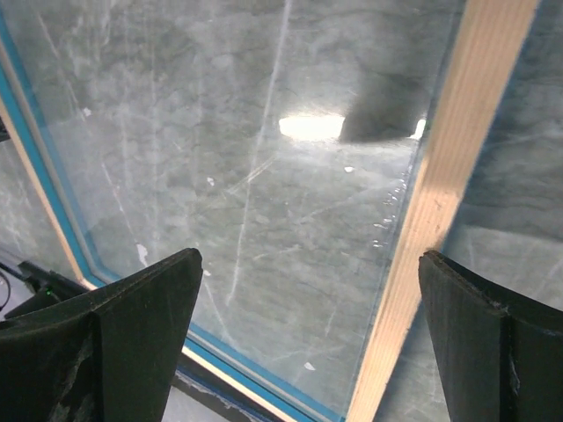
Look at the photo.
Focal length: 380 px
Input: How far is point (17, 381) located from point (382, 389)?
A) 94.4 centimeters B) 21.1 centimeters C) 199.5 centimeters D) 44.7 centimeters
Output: B
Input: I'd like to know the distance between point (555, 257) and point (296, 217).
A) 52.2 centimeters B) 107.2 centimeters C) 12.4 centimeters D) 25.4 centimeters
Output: C
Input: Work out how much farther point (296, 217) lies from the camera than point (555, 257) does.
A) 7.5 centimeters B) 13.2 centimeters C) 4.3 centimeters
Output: A
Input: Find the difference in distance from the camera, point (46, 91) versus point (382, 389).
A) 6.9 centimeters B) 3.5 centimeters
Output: A
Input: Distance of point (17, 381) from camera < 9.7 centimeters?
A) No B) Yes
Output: B
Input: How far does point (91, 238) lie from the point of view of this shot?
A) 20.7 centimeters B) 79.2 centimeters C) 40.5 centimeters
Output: C
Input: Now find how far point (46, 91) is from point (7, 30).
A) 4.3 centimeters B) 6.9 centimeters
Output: A
